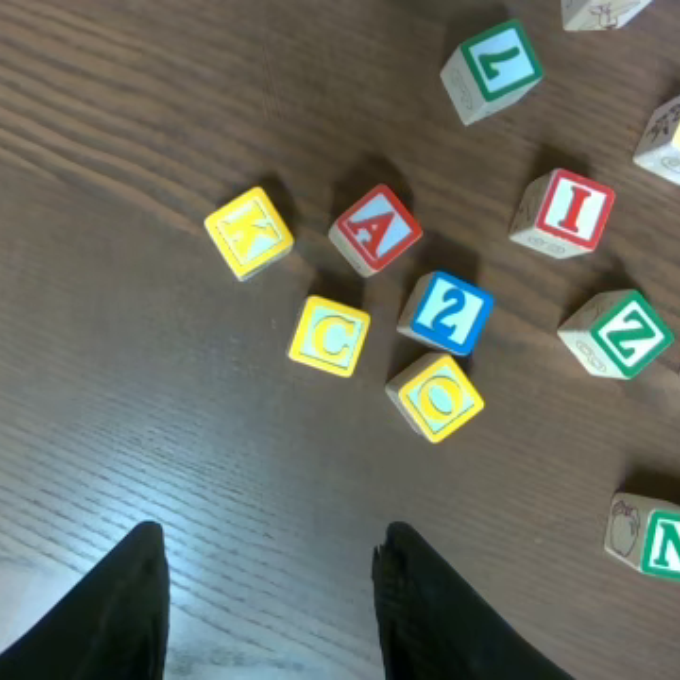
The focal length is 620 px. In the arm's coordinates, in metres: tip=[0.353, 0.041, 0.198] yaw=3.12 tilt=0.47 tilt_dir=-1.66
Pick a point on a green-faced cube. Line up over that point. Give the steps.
Green-faced cube: pixel (616, 337)
Spot straight below the gripper: (249, 416)
Gap right in the picture: about 0.164 m
Gap up in the picture: about 0.041 m
Picture right, in the arm's axes = (cos(yaw), sin(yaw)) = (cos(3.12), sin(3.12)) = (-1.000, 0.022)
Picture up, in the arm's axes = (-sin(yaw), cos(yaw)) = (-0.022, -1.000)
Move = gap right * picture right + gap up * picture up = 0.164 * (-1.000, 0.022) + 0.041 * (-0.022, -1.000) = (-0.165, -0.037) m
New position = tip + move = (0.353, 0.041) + (-0.165, -0.037) = (0.188, 0.004) m
Length of the move = sqrt((-0.165)^2 + (-0.037)^2) = 0.169 m
Lined up to begin with (within 0.02 m)? 0.169 >= 0.02, so no
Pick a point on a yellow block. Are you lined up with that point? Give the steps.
Yellow block: pixel (248, 229)
Spot straight below the gripper: (249, 416)
Gap right in the picture: about -0.002 m
Gap up in the picture: about 0.085 m
Picture right, in the arm's axes = (cos(yaw), sin(yaw)) = (cos(3.12), sin(3.12)) = (-1.000, 0.022)
Picture up, in the arm's axes = (-sin(yaw), cos(yaw)) = (-0.022, -1.000)
Move = gap right * picture right + gap up * picture up = -0.002 * (-1.000, 0.022) + 0.085 * (-0.022, -1.000) = (0.000, -0.085) m
New position = tip + move = (0.353, 0.041) + (0.000, -0.085) = (0.353, -0.044) m
Length of the move = sqrt(0.000^2 + (-0.085)^2) = 0.085 m
Lined up (within 0.02 m)? 0.085 >= 0.02, so no
